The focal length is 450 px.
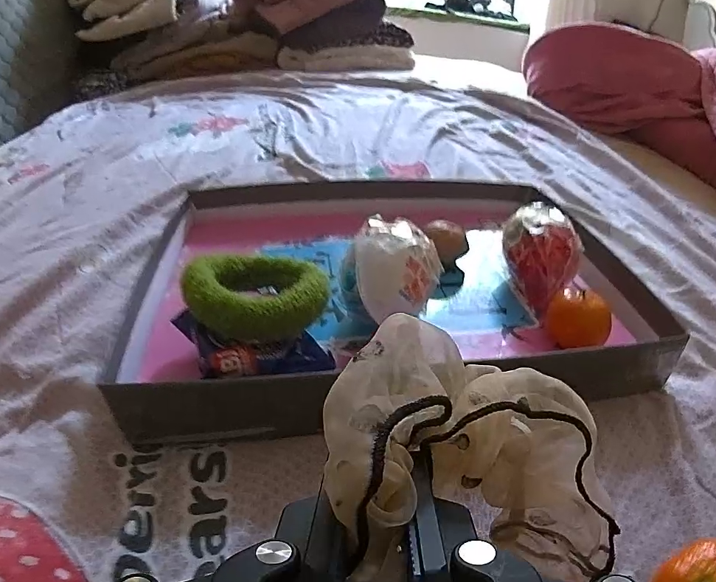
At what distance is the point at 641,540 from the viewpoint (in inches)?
5.54

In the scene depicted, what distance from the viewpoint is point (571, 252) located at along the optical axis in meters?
0.257

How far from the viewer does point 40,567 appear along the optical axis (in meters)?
0.120

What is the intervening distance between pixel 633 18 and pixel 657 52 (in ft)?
8.906

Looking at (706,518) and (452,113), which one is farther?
(452,113)

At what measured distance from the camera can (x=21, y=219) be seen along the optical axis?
0.375 metres

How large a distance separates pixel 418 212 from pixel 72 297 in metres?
0.279

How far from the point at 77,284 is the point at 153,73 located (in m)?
1.091

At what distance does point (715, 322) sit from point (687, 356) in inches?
2.91

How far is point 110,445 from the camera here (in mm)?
180

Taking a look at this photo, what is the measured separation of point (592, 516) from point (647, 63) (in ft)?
3.066

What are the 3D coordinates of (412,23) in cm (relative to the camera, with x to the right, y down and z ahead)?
(31.8, -171.4, 252.4)

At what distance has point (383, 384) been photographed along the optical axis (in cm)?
9.6

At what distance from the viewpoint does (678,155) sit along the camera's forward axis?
2.244ft

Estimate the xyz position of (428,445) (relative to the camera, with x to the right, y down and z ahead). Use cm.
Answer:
(1.6, 3.5, 9.8)

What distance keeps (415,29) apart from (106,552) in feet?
9.929

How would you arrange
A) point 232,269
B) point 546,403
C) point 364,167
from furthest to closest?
1. point 364,167
2. point 232,269
3. point 546,403

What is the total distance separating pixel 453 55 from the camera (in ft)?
8.738

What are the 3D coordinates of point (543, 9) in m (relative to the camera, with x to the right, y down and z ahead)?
(1.173, -1.914, 2.423)

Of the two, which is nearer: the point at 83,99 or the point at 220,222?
the point at 220,222

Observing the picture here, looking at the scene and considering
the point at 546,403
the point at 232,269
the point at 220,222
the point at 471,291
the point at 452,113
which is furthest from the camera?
the point at 452,113

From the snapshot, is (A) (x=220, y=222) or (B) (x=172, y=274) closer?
(B) (x=172, y=274)

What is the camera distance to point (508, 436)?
10.8cm
